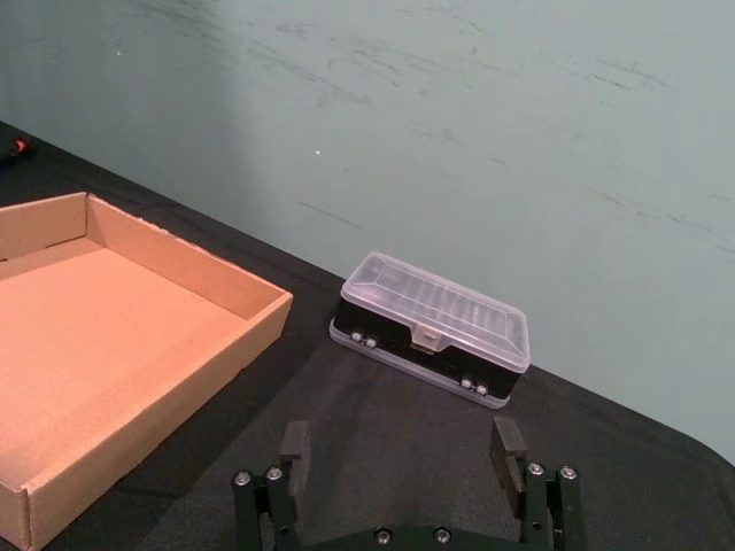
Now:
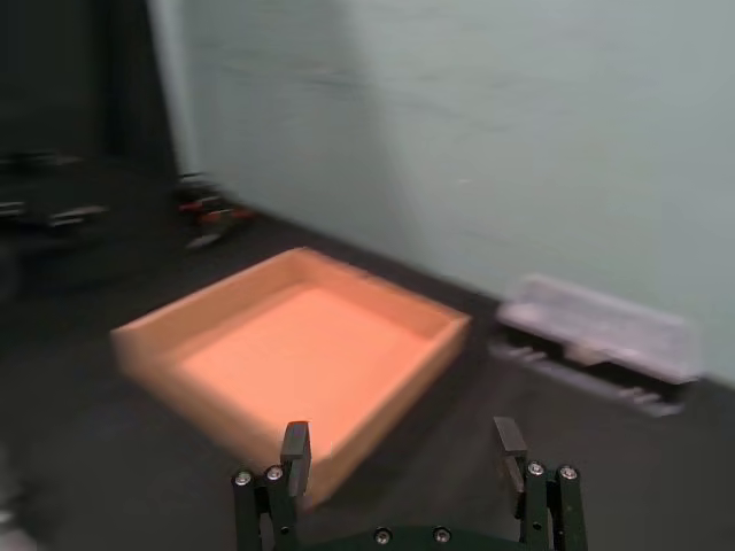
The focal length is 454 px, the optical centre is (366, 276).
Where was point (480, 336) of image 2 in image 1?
[316, 317]
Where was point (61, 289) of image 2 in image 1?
out of view
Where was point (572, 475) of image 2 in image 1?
on the gripper
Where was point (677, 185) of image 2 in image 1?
[522, 180]
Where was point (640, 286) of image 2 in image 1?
[482, 278]
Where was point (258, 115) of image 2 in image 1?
[78, 39]
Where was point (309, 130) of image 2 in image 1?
[144, 69]
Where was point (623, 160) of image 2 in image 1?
[477, 149]
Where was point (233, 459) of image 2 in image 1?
out of view
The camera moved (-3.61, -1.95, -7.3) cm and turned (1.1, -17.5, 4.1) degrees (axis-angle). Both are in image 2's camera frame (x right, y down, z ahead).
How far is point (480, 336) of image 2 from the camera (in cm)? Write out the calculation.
Same point in image 1: (316, 317)
Lens distortion: small
With the camera's turn undone = (316, 317) rotated by (-1.1, 17.5, -4.1) degrees = (459, 325)
Parallax in x = 459 - 480 = -21 px
Pixels from centre = 459 - 366 = 93 px
Depth = (focal length * move right - pixels from centre * move ahead) / parallax = (454 * (-3.61) - 93 * (-7.3)) / (-21) = (-1638.94 - (-678.9)) / (-21) = -960.04 / (-21) = 45.7 cm
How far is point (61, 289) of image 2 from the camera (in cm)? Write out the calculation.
Same point in image 1: out of view, so can't triangulate
Depth by eye: about 44.7 cm
